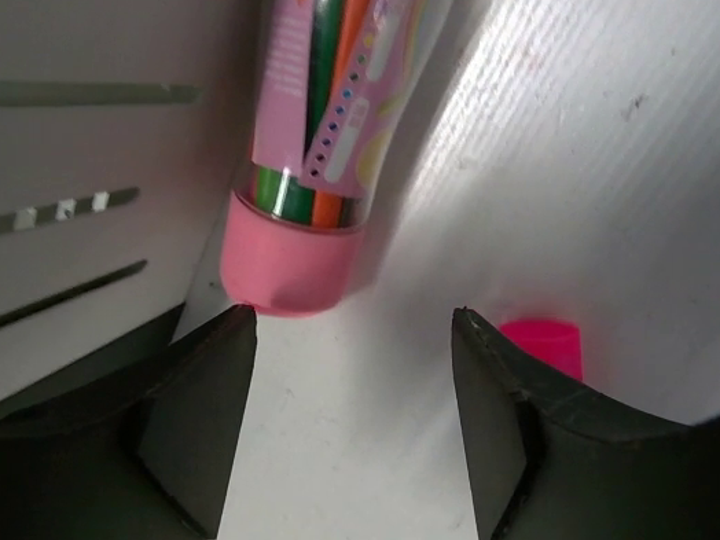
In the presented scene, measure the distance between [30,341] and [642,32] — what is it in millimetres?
187

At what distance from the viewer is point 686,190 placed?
14.7 centimetres

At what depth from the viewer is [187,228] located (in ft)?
0.64

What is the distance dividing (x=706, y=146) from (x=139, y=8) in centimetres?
14.7

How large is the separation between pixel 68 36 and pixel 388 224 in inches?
4.23

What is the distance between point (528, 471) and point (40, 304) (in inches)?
5.22

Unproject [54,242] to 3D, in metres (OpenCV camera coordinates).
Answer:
(-0.078, -0.007, 0.137)

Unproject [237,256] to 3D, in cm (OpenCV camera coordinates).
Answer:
(-3.7, -0.4, 16.3)

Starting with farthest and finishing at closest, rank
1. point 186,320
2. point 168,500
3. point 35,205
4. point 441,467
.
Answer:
point 186,320 → point 441,467 → point 35,205 → point 168,500

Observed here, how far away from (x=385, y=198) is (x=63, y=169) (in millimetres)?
96

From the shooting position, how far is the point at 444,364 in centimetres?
19.1

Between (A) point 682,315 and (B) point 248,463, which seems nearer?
(A) point 682,315

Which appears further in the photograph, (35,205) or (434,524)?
(434,524)

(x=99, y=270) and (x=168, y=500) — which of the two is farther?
(x=99, y=270)

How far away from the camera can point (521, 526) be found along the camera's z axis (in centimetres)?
8.0

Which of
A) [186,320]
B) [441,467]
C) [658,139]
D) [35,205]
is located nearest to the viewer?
[35,205]

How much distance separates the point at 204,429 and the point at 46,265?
68 mm

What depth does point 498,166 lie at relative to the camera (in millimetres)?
165

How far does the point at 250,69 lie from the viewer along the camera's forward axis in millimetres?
170

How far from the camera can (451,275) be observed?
0.18 metres

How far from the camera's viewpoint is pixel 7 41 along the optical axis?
0.317ft

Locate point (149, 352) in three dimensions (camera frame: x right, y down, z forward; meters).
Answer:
(-0.087, 0.034, 0.225)

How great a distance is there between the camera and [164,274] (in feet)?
0.65
